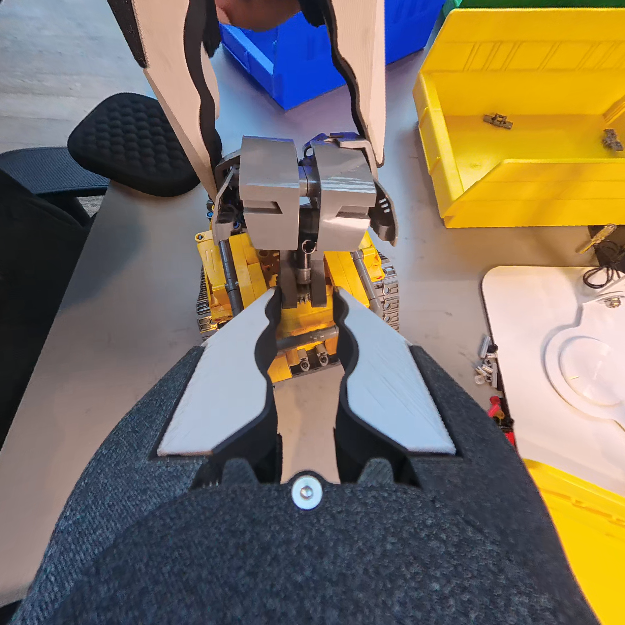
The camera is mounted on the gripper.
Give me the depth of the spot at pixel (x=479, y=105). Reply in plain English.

37.3 centimetres.

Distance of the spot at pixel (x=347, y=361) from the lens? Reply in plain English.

Looks like 10.7 centimetres.

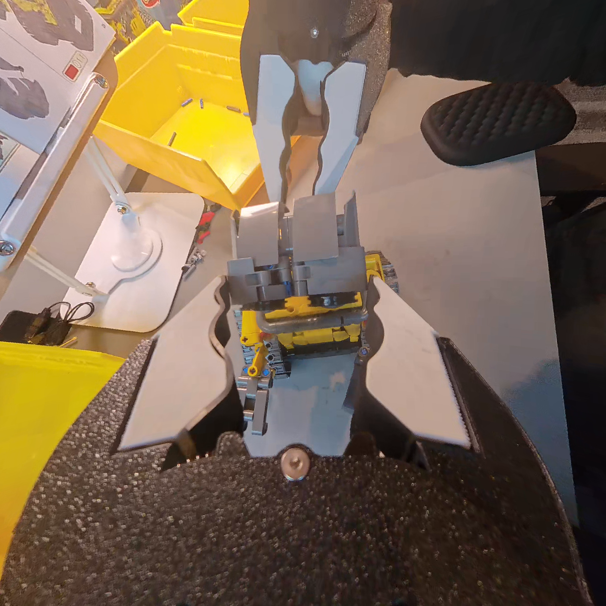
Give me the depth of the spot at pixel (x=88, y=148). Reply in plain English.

29.5 centimetres.

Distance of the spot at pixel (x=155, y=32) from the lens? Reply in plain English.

Looks like 40.7 centimetres.

